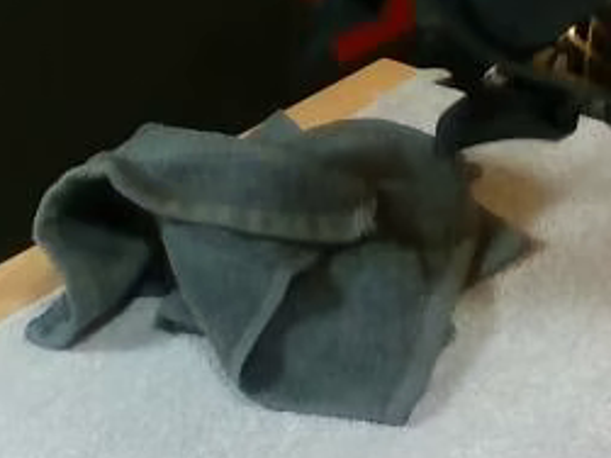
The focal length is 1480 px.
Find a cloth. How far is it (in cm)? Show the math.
Pixel: (317, 252)
Edge pixels: (34, 226), (466, 282)
Span in the image = √((466 − 34)² + (282 − 226)²) = 436 px
True span ≈ 21.5 cm
Depth = focal length × true span / span in the image = 1480 × 21.5 / 436 = 73.0 cm
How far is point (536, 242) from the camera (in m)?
0.777
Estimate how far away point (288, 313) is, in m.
0.710
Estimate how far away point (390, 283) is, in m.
0.724
